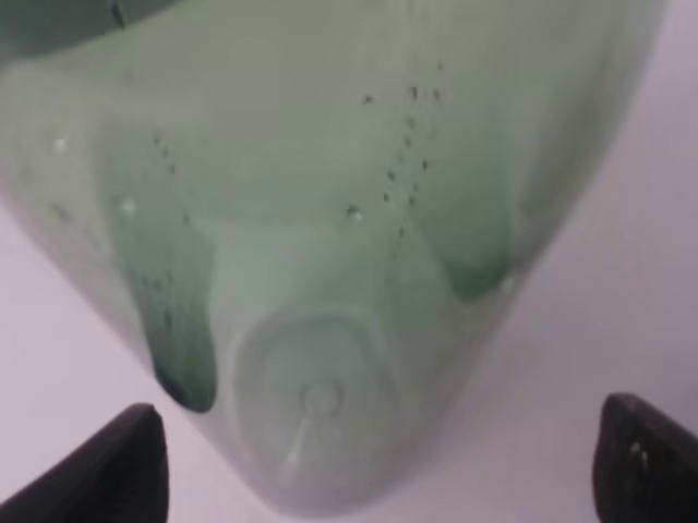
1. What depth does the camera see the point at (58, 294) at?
8.4 in.
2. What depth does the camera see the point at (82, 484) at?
3.7 in.
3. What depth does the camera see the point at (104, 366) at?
7.9 in.
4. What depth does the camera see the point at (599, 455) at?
4.7 in.
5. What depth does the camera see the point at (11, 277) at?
8.4 in.
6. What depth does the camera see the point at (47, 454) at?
7.3 in.
